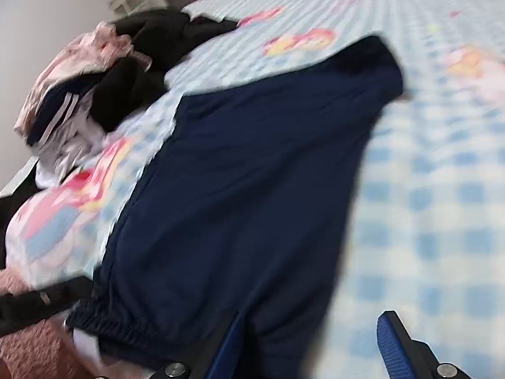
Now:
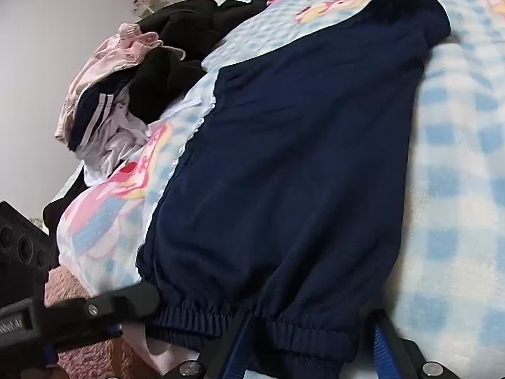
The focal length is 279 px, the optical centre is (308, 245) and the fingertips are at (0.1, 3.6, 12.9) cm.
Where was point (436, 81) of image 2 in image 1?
[382, 139]
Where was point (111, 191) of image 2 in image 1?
[66, 199]
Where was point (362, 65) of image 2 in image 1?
[318, 117]
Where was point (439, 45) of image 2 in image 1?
[391, 102]
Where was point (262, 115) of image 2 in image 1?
[220, 150]
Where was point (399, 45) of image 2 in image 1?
[355, 100]
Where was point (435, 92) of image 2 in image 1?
[379, 151]
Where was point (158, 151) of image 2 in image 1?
[116, 166]
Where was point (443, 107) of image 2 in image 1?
[384, 166]
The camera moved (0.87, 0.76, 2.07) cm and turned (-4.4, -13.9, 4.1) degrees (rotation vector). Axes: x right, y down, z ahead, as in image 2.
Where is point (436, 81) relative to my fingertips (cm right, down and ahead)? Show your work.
Same point in image 1: (382, 139)
Lens distortion: too large to triangulate
Estimated depth ≈ 13.0 cm
Right of the camera ≈ 7.5 cm
Down from the camera ≈ -9.6 cm
From the fingertips = (right, down, depth) - fingertips = (7.5, -9.6, 13.0) - (0.1, 3.6, 12.9) = (7.4, -13.2, 0.1) cm
If I closed now, would that point be between the fingertips? no
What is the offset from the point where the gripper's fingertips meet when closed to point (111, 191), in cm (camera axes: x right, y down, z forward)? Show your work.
Same point in image 1: (66, 199)
Lens distortion: too large to triangulate
Estimated depth ≈ 24.2 cm
Right of the camera ≈ -21.2 cm
Down from the camera ≈ -5.8 cm
From the fingertips = (right, down, depth) - fingertips = (-21.2, -5.8, 24.2) - (0.1, 3.6, 12.9) = (-21.3, -9.4, 11.3) cm
If I closed now, would that point be between the fingertips? no
